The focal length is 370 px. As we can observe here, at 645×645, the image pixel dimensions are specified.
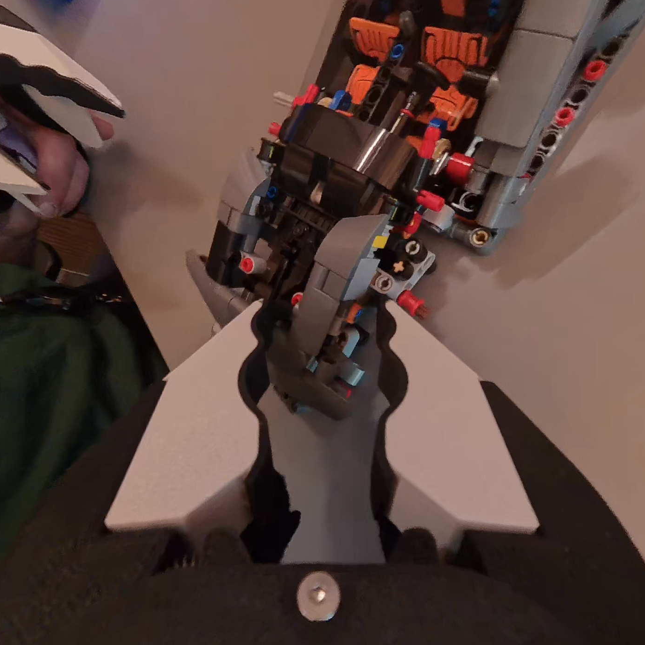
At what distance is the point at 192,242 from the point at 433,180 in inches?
6.05

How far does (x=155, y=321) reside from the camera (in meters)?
0.244

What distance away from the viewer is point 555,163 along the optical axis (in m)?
0.140

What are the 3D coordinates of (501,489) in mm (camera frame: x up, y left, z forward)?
(-30, -32, 66)

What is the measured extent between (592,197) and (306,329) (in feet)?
0.365

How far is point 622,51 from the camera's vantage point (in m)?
0.129

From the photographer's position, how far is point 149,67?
0.903ft

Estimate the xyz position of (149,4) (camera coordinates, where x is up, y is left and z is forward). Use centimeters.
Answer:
(23.0, 12.5, 28.3)

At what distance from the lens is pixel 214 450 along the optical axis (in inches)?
2.87

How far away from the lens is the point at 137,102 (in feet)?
0.915

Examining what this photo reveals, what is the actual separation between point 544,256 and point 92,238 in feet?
2.317

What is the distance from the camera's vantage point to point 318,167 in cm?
13.7

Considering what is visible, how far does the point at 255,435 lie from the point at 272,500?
0.126 metres

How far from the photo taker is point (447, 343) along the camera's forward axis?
0.152 m

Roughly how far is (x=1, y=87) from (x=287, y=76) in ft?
0.555

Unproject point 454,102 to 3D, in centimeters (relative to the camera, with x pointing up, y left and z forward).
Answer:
(7.5, -4.6, 13.2)

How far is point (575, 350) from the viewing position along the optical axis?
13.0 cm
